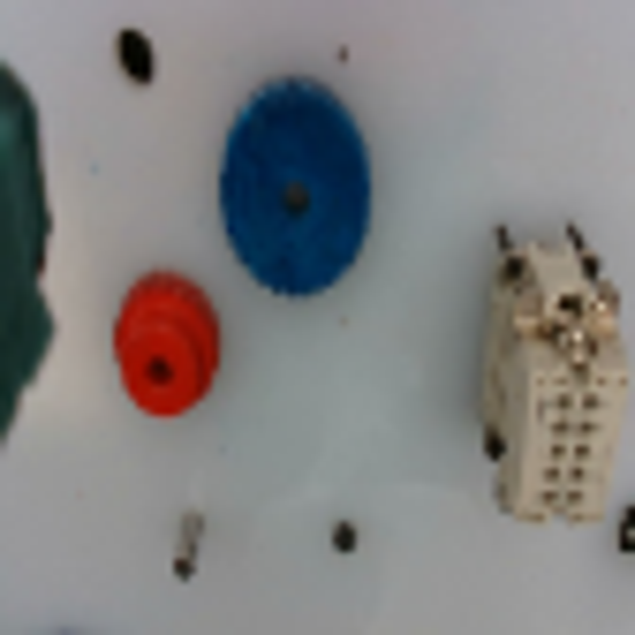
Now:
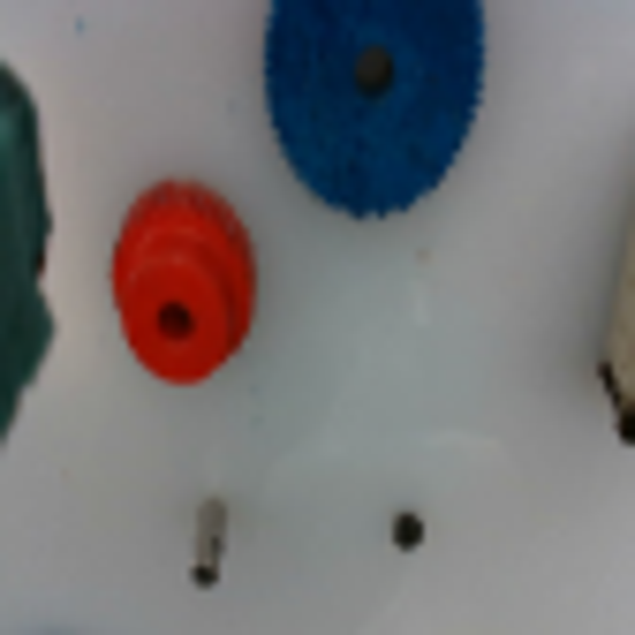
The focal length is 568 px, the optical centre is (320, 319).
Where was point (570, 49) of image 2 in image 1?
out of view
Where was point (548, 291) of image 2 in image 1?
out of view
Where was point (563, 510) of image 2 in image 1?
out of view
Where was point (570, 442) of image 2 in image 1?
out of view
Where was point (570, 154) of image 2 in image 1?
out of view
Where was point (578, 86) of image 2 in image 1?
out of view
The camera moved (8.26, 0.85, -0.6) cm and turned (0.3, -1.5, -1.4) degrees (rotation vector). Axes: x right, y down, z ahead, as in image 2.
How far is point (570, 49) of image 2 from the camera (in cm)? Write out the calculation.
Match in image 1: out of view, so can't triangulate
Depth ≈ 23.1 cm
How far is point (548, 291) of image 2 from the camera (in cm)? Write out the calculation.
Match in image 1: out of view, so can't triangulate
Depth ≈ 26.6 cm
